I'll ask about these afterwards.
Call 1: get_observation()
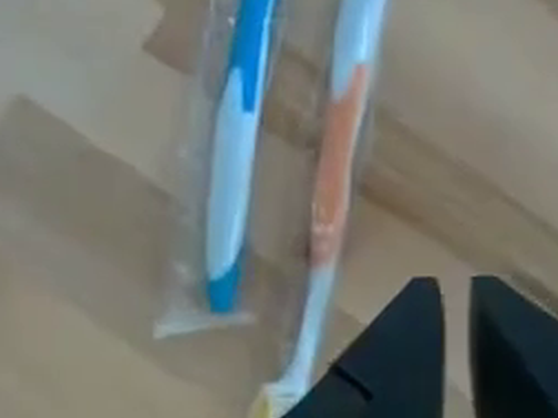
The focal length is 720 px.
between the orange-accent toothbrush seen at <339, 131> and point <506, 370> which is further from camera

The orange-accent toothbrush seen at <339, 131>

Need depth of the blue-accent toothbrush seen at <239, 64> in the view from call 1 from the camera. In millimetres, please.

206 millimeters

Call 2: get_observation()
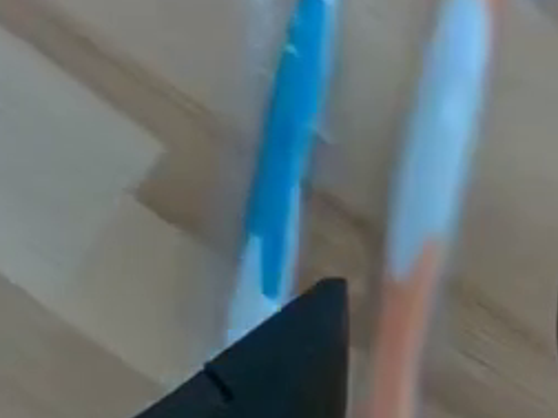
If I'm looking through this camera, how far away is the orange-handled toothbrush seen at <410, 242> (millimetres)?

150 millimeters

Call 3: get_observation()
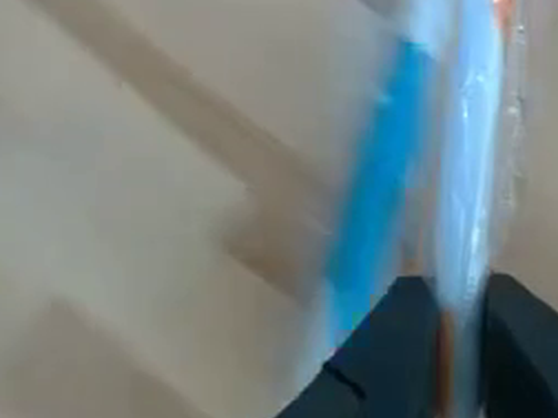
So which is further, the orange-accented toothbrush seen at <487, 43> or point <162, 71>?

Point <162, 71>

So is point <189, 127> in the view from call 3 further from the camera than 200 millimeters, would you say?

No

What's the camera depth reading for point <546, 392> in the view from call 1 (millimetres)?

70 millimeters

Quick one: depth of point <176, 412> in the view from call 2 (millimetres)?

68 millimeters

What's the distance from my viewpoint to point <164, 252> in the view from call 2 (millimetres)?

159 millimeters

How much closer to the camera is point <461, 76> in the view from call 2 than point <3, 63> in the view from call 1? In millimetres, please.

74 millimeters

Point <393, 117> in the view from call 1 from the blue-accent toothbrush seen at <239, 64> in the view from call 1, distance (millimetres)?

47 millimeters

